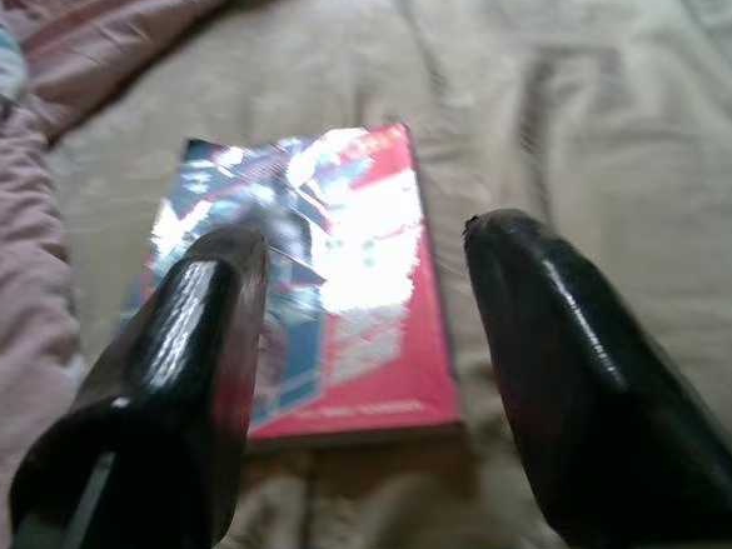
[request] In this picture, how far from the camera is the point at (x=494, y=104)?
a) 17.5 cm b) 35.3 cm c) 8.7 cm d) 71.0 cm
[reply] b
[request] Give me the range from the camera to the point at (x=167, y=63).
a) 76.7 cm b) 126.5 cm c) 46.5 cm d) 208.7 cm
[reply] c
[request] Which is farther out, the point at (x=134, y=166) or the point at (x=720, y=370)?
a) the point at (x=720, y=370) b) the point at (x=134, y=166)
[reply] b
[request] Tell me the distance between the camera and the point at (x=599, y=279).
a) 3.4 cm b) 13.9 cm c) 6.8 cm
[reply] c
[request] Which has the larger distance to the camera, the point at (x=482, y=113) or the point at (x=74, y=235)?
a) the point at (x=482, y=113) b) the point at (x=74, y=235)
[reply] a
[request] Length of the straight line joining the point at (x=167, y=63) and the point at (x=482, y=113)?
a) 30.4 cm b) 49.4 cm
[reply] a
